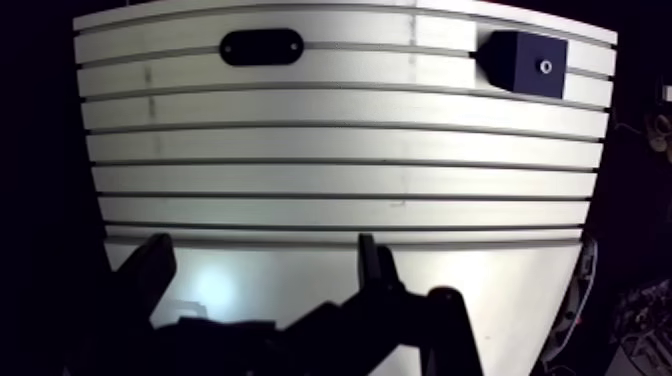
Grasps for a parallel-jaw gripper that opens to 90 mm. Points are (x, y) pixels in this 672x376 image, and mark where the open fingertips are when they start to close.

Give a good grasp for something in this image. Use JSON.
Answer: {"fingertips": [[530, 98], [536, 29]]}

